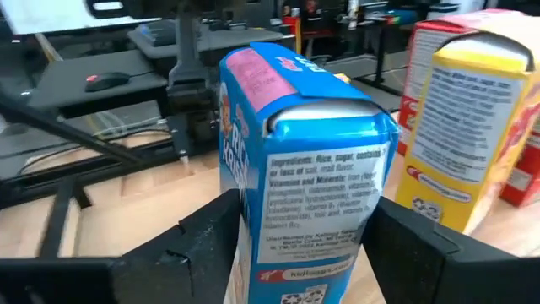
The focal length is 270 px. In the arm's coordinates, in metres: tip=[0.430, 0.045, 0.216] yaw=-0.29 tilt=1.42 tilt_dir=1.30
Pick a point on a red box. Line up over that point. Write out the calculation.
Red box: pixel (520, 193)
Spot straight below the gripper: (302, 198)
Error right in the image ~ 0.161 m
Error up in the image ~ 0.070 m
Image right, in the arm's axes = (cos(yaw), sin(yaw)) = (cos(-0.29), sin(-0.29)) = (0.958, -0.286)
Image up, in the arm's axes = (-sin(yaw), cos(yaw)) = (0.286, 0.958)
Move = error right * image right + error up * image up = 0.161 * (0.958, -0.286) + 0.070 * (0.286, 0.958) = (0.174, 0.021) m
Goal = tip + move = (0.430, 0.045) + (0.174, 0.021) = (0.604, 0.066) m
Length of the move = sqrt(0.174**2 + 0.021**2) = 0.175 m
Lined up before the move (within 0.02 m)? 0.175 >= 0.02, so no
